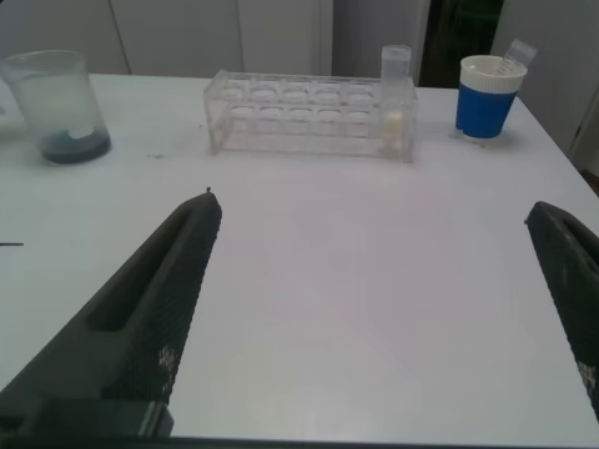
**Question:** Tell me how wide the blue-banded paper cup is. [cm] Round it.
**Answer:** About 6 centimeters.

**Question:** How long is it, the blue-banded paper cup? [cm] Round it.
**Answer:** I'd guess 10 centimeters.

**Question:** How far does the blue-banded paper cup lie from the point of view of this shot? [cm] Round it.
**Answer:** About 47 centimeters from the camera.

